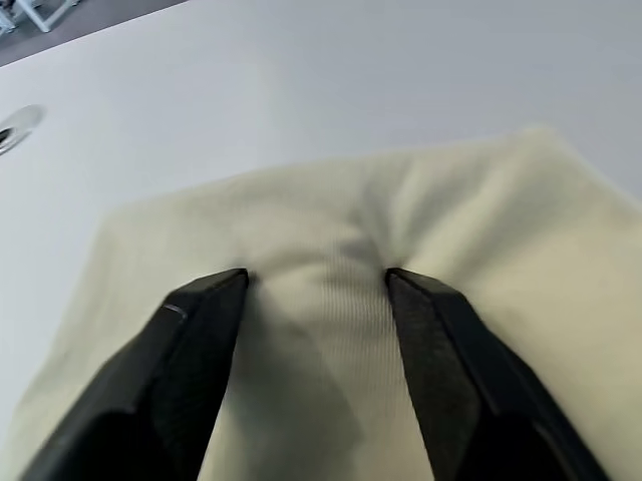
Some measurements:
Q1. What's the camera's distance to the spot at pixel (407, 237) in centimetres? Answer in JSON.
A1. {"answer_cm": 10.3}

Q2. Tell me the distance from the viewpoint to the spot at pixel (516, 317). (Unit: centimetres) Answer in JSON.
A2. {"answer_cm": 8.8}

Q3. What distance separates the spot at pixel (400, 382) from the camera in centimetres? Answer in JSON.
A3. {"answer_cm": 8.4}

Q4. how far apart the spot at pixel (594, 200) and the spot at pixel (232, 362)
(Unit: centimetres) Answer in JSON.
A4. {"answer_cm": 12.4}

